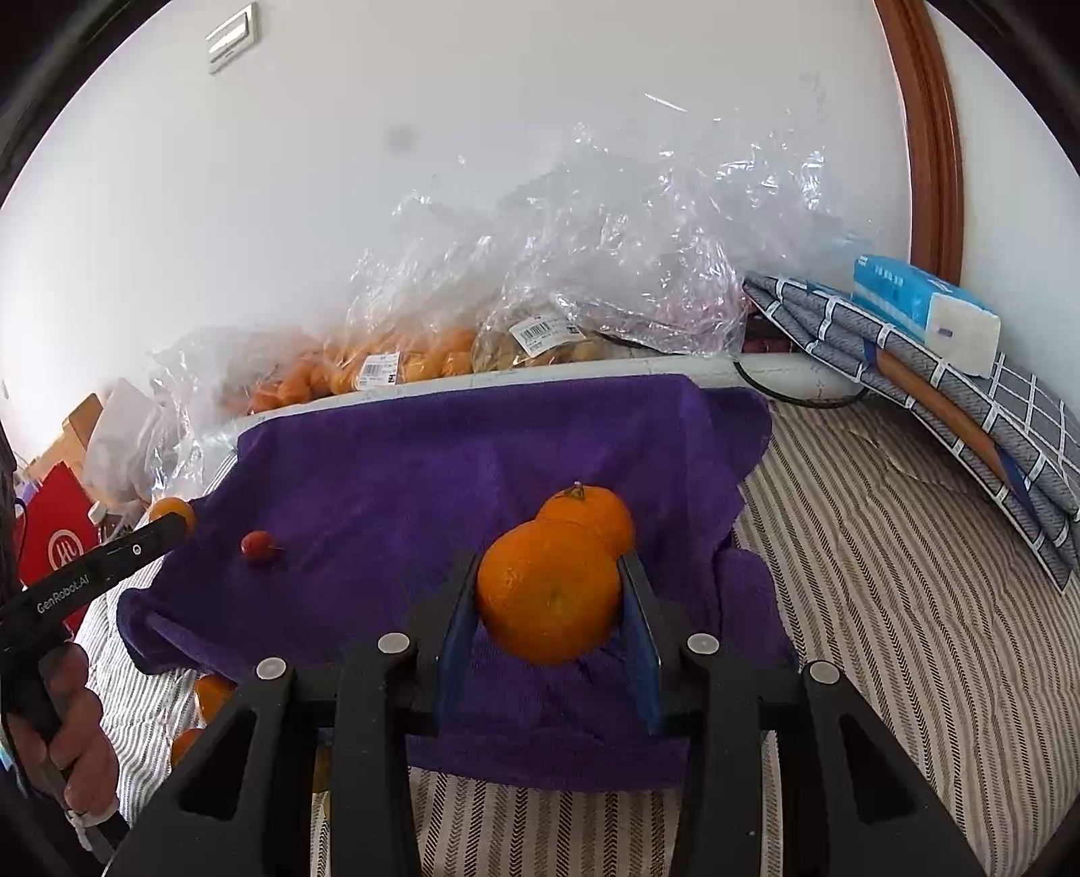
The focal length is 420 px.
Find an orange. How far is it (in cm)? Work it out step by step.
Position in the image: (545, 579)
Edges: (476, 592), (619, 592)
Apparent span = 619 - 476 = 143 px
Actual span ≈ 3.7 cm
Distance from the camera = focal length × actual span / apparent span = 420 × 3.7 / 143 = 10.9 cm
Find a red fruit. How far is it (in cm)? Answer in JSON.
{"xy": [256, 546], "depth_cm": 20.8}
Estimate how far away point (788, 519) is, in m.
0.19
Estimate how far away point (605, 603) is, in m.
0.10
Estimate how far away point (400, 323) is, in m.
0.38
